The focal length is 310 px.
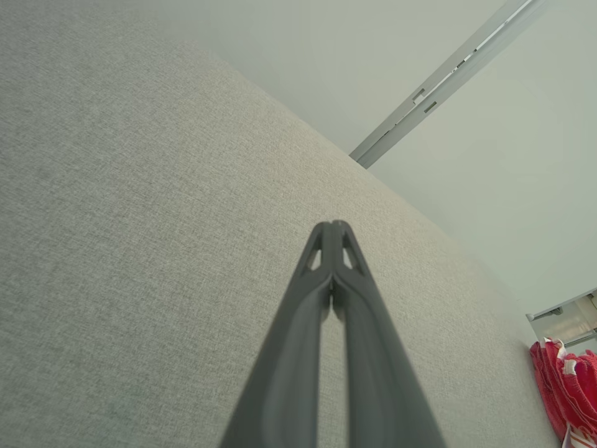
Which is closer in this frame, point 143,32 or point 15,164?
point 15,164

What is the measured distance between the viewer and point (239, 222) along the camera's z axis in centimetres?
26.3

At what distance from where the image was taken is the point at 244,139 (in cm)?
33.3

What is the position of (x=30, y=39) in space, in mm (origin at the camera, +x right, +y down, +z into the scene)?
(-219, -150, 243)

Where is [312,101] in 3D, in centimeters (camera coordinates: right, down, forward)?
(3.7, -30.6, 74.2)

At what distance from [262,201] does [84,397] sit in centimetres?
19.0

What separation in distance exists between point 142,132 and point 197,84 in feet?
0.404

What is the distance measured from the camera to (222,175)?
281 mm

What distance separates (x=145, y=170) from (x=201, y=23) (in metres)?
0.584

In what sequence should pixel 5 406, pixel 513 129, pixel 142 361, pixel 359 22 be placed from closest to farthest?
pixel 5 406, pixel 142 361, pixel 359 22, pixel 513 129

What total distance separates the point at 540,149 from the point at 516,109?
0.473 ft

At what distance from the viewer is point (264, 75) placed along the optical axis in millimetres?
713

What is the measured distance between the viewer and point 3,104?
199 mm

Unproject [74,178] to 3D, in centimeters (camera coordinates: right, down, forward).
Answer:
(-14.5, -2.9, 20.2)

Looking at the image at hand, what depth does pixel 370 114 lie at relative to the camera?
2.462 ft

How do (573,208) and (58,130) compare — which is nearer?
(58,130)

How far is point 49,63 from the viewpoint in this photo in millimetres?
239

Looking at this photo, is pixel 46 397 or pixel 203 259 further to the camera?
pixel 203 259

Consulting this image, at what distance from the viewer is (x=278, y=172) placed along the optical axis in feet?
1.103

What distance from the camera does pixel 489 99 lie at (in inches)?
27.14

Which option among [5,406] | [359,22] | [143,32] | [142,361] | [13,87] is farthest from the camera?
[359,22]

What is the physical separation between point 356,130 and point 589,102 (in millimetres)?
566

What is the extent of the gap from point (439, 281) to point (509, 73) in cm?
56.1
